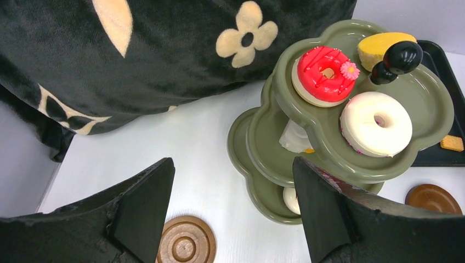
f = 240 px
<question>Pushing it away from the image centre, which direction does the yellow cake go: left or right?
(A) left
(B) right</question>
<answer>B</answer>
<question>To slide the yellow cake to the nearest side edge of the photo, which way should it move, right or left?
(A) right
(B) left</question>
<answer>A</answer>
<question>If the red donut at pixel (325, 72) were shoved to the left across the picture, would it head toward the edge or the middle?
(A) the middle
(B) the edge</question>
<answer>A</answer>
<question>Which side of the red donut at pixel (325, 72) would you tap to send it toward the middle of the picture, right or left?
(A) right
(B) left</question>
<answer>A</answer>
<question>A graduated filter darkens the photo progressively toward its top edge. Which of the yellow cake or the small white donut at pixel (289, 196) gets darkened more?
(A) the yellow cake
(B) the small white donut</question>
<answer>A</answer>
